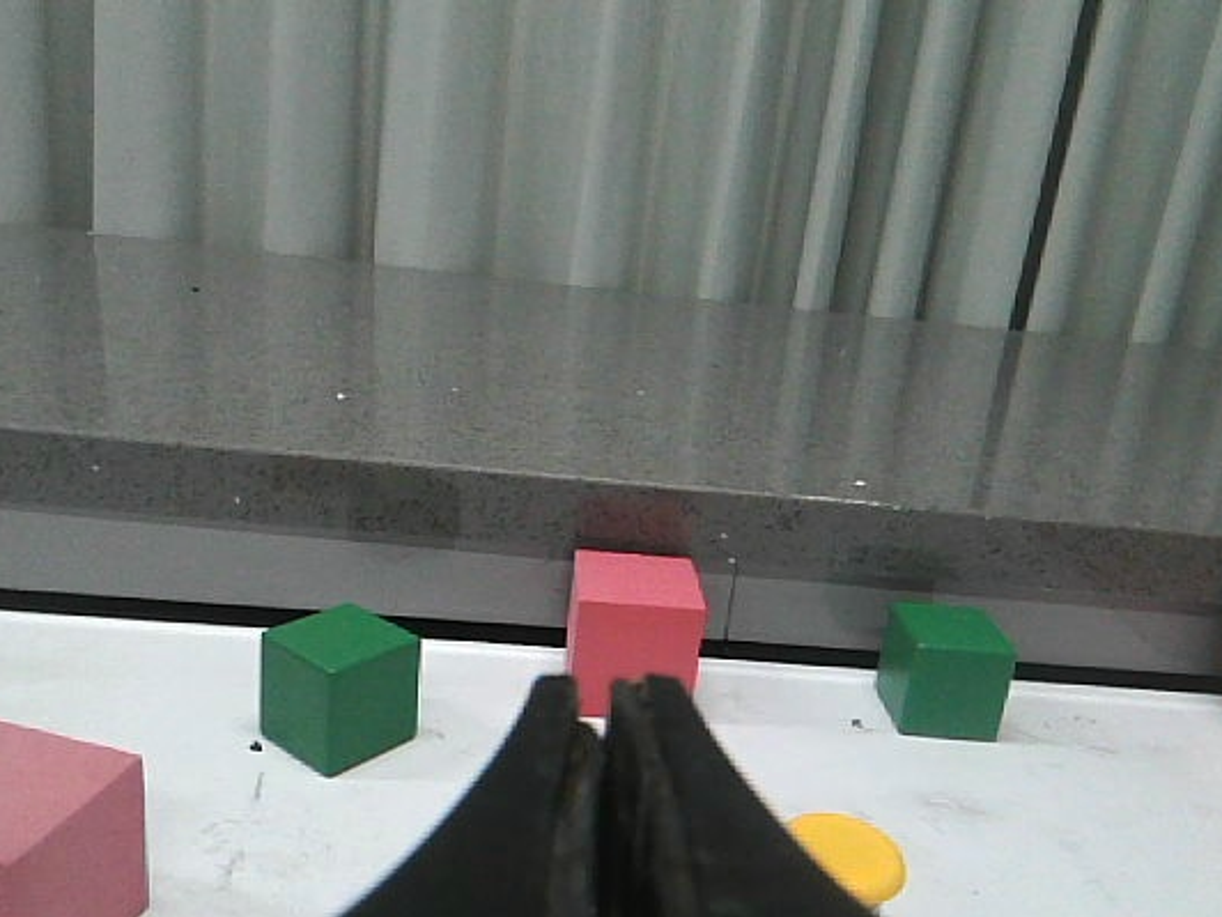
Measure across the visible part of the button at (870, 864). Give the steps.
Physical size: about 3.3 cm
Edge pixels: (818, 812), (899, 894)
Apparent size = sqrt((899 - 818)^2 + (894 - 812)^2) = 115 px
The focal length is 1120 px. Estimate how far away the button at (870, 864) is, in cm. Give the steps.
Depth = focal length * physical size / apparent size = 1120 * 3.3 / 115 = 32.1 cm
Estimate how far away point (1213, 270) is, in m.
1.208
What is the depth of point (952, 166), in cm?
107.6
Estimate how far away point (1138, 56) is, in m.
1.113
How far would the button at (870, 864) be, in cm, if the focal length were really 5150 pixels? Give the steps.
Depth = focal length * physical size / apparent size = 5150 * 3.3 / 115 = 147.8 cm
